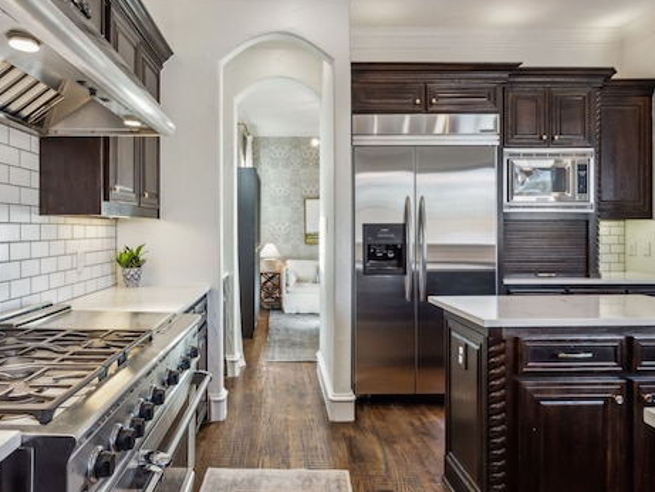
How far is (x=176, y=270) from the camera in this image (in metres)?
3.32

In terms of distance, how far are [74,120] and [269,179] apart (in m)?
6.47

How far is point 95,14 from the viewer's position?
7.17 feet

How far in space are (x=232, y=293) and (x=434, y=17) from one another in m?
2.94

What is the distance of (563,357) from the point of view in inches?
84.7

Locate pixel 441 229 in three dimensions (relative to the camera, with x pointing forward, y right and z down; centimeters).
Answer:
(390, 83, -12)

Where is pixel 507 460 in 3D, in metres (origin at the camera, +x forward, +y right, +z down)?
(2.14, 0.70, 0.84)

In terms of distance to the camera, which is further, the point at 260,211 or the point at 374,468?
the point at 260,211

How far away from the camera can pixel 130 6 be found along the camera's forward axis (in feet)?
8.22

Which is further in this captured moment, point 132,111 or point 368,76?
point 368,76

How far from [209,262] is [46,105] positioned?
5.08ft

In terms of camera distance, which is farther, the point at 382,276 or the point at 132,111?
the point at 382,276

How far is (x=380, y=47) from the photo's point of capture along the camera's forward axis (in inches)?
179

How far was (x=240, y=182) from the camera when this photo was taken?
607cm

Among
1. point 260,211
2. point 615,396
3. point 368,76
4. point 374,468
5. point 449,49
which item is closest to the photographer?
point 615,396

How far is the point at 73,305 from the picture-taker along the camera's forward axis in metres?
2.37

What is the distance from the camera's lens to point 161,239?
130 inches

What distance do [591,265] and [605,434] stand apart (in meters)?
2.41

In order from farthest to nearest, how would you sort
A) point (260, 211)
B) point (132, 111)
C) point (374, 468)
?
point (260, 211)
point (374, 468)
point (132, 111)

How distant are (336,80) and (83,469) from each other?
291 cm

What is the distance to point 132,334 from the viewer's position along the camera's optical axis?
5.56 feet

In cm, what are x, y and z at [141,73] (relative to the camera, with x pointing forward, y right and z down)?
(284, -107, -99)

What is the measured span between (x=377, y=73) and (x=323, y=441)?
2.59 metres
